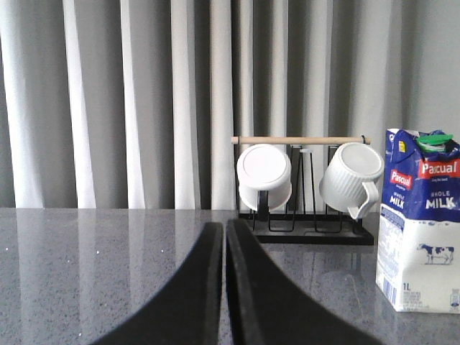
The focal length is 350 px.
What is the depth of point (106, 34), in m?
0.776
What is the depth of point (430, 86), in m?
0.757
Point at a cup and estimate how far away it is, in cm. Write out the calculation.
Position in the image: (348, 190)
Edges: (338, 210), (370, 148)
Apparent size = sqrt((370 - 338)**2 + (210 - 148)**2) = 70 px
Actual size ~ 11.5 cm
Distance from the camera = focal length * actual size / apparent size = 350 * 11.5 / 70 = 57.5 cm
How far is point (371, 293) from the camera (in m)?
0.431
